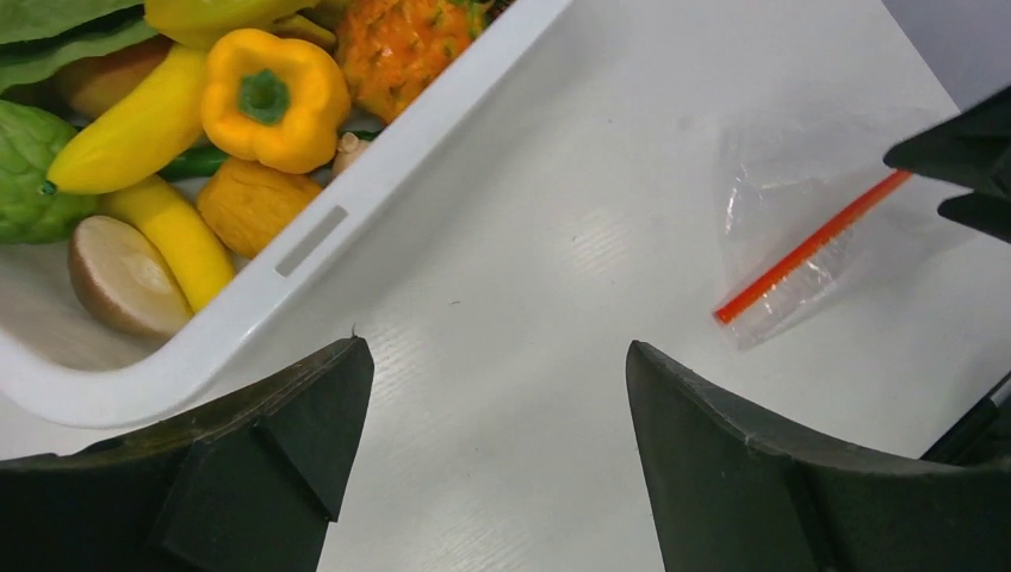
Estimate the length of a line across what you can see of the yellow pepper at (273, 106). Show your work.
True span: about 6.5 cm
Opposite edges: (260, 160), (290, 39)
Span in the image = sqrt((290 - 260)^2 + (160 - 39)^2) = 125 px
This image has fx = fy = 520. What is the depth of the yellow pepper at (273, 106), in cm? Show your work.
Depth = focal length * true span / span in the image = 520 * 6.5 / 125 = 27.0 cm
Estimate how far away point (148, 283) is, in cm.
28.3
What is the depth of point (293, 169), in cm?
29.0
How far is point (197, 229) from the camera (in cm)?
30.9
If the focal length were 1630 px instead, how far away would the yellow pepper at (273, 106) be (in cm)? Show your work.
Depth = focal length * true span / span in the image = 1630 * 6.5 / 125 = 84.8 cm
